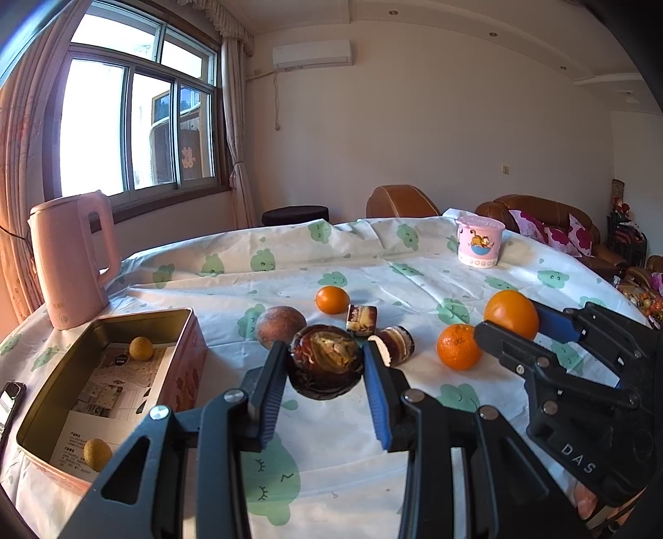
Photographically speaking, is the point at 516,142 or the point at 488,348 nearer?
the point at 488,348

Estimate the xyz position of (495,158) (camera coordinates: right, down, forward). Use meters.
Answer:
(1.873, -1.370, 2.054)

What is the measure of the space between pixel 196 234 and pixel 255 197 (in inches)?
36.13

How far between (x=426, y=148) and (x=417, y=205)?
51.87 inches

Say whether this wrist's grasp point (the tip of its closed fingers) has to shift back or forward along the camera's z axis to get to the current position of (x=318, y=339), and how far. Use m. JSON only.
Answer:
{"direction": "back", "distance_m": 0.021}

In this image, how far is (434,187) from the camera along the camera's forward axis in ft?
7.543

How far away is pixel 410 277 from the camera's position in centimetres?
38.1

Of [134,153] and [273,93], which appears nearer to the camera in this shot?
[134,153]

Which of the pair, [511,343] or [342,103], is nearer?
[511,343]

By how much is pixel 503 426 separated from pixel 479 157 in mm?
2937

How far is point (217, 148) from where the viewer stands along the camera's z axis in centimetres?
194.3

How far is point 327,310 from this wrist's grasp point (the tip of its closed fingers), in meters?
0.166

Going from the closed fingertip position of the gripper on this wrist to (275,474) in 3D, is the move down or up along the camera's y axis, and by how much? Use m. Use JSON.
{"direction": "down", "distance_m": 0.084}

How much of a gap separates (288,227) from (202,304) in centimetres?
23.0

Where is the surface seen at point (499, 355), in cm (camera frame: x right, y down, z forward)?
(9.3, 3.8, 10.7)

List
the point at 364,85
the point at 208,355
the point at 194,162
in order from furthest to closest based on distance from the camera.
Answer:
the point at 364,85 → the point at 194,162 → the point at 208,355

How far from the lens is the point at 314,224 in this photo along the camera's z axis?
484 mm

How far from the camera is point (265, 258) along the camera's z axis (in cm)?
43.2

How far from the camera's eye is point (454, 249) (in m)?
0.486

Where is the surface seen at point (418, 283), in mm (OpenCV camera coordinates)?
(139, -1, 358)

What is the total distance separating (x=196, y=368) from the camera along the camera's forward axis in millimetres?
199

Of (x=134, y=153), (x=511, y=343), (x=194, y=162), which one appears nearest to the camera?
(x=511, y=343)

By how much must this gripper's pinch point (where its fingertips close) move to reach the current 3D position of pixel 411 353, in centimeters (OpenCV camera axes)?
(7.7, 2.7, 7.9)

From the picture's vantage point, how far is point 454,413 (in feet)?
0.228

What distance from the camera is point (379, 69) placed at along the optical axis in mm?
1831

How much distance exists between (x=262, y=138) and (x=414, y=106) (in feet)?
5.253

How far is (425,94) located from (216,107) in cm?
206.1
